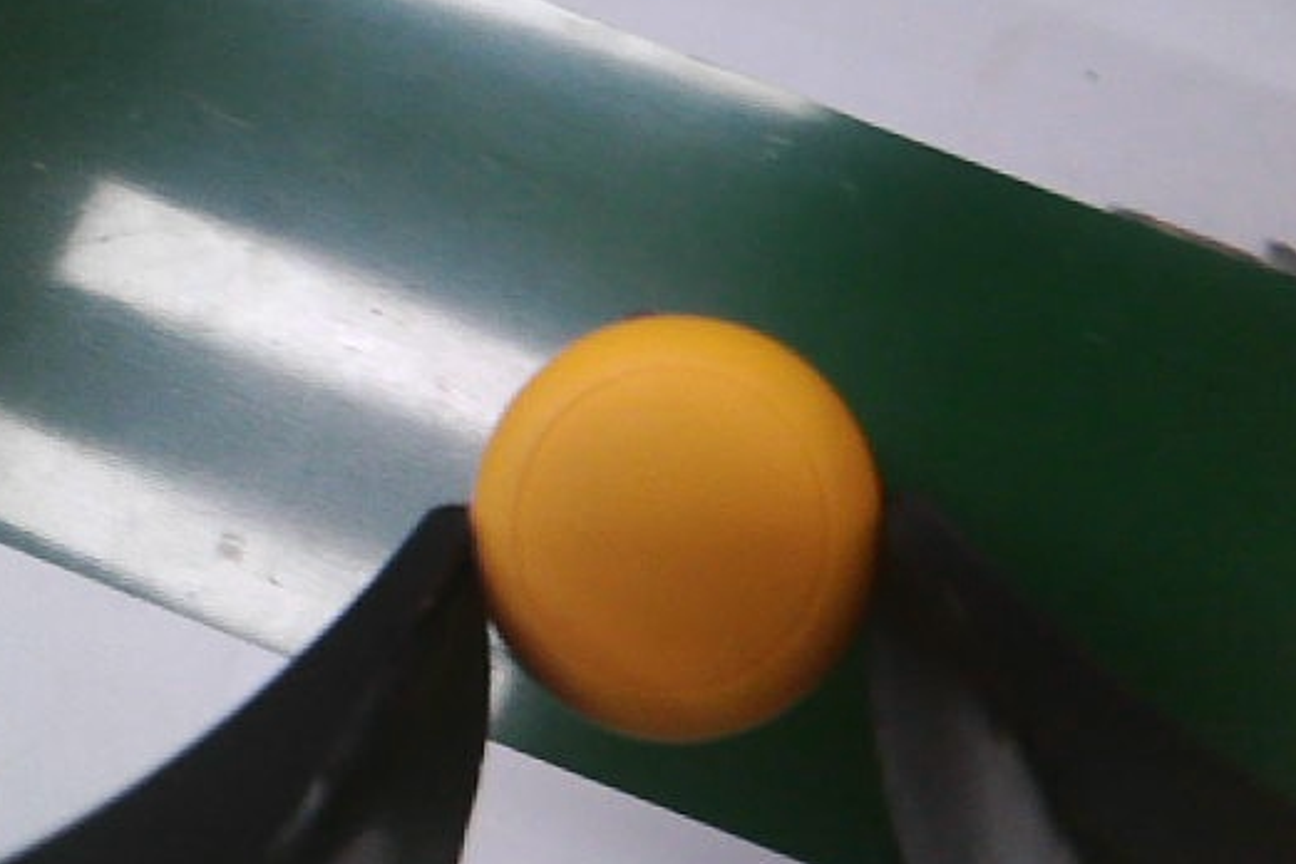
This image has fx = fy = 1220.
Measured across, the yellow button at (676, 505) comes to 0.036 meters.
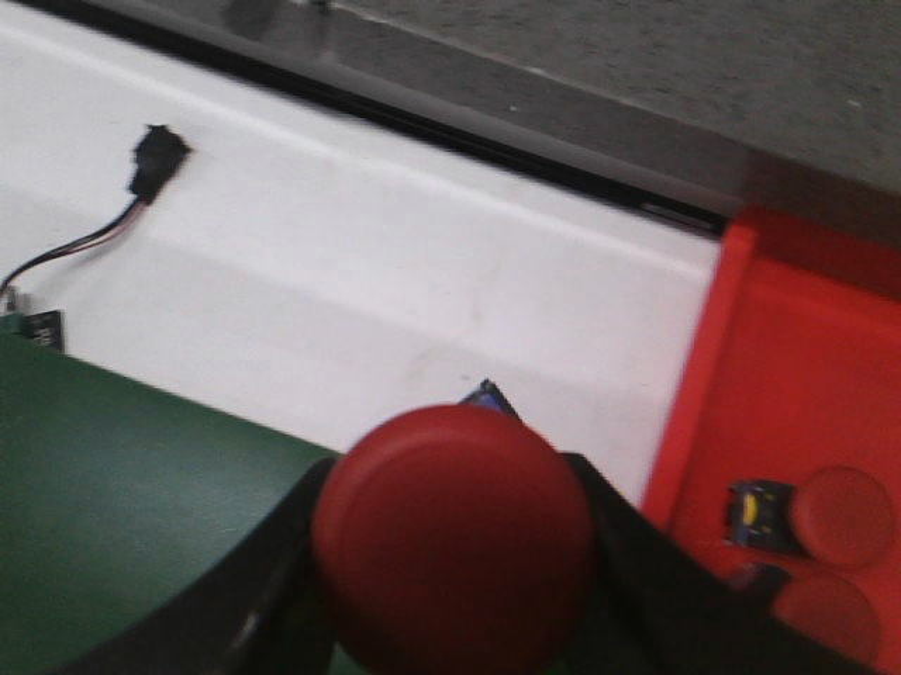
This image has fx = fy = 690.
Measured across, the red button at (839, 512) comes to 0.037 meters.
